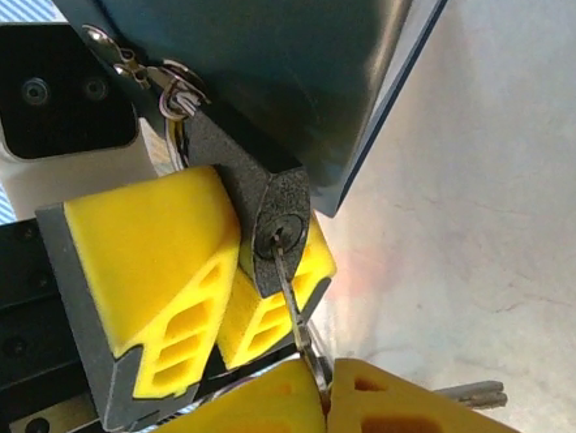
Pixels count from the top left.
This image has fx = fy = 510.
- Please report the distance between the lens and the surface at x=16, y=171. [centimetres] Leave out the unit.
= 15.9
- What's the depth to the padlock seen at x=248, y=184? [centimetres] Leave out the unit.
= 9.6
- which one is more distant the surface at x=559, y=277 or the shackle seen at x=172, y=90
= surface at x=559, y=277
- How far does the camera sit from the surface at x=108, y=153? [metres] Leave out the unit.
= 0.171
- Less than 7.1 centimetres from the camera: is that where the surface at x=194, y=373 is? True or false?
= False.
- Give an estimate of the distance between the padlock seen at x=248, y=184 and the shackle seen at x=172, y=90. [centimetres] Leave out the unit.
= 3.4
